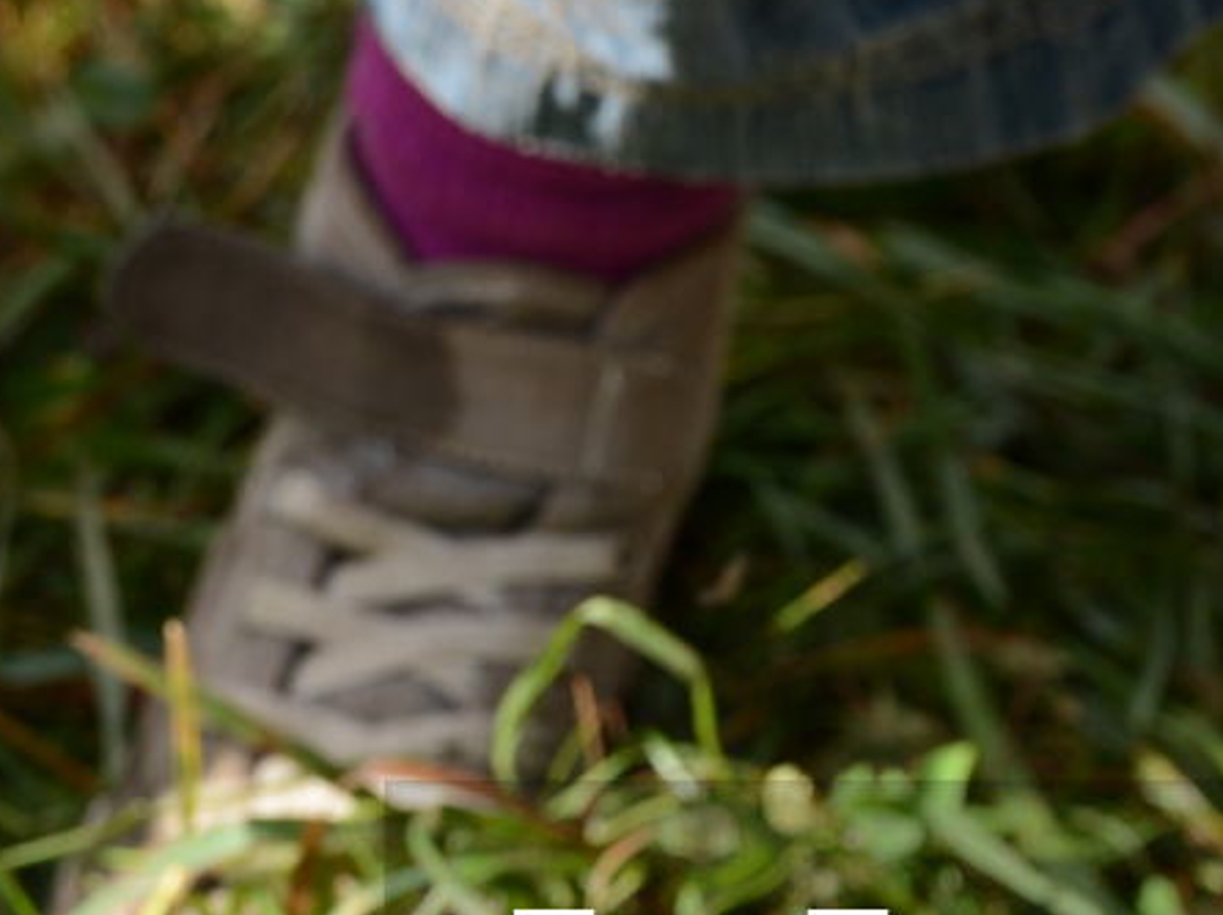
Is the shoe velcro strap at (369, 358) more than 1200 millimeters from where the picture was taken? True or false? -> False
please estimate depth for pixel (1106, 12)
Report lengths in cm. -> About 85.4 centimeters.
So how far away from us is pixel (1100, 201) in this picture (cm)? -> Maybe 112.1 centimeters.
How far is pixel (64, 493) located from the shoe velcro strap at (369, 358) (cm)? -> It comes to 12.6 centimeters.
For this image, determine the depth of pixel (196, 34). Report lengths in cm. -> It's roughly 116.0 centimeters from the lens.
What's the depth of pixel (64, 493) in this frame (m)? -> Somewhere near 1.037 meters.
